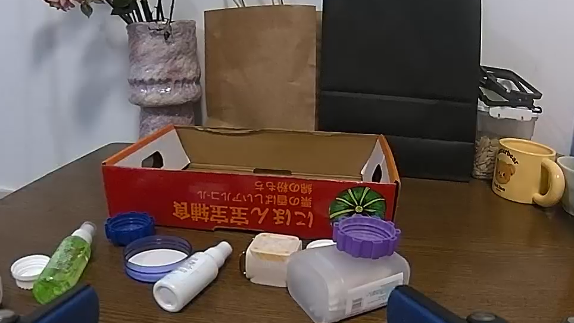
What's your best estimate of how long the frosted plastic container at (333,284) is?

10.1 centimetres

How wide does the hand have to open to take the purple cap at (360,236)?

5.2 centimetres

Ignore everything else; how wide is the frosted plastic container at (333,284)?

5.0 centimetres

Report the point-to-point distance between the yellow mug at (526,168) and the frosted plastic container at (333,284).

41.9 centimetres

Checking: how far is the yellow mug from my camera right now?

54.5 centimetres

